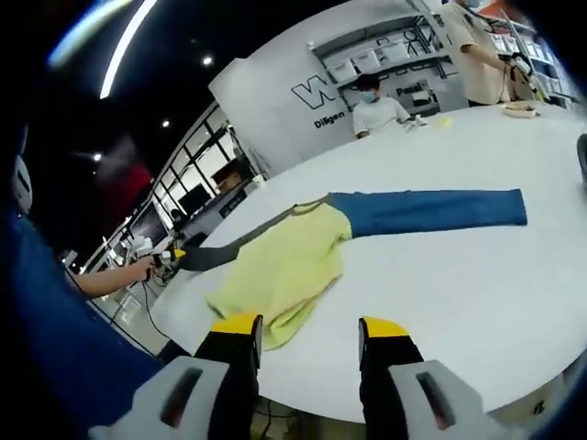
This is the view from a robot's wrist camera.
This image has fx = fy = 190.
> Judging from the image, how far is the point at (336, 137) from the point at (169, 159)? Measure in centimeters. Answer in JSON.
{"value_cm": 458.9}
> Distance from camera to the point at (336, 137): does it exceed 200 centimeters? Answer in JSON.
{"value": true}
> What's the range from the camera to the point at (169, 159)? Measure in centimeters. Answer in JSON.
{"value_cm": 420.8}
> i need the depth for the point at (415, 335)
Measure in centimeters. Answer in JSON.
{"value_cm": 14.8}
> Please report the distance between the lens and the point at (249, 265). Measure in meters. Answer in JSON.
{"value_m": 0.432}
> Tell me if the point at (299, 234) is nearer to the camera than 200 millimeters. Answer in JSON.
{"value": false}
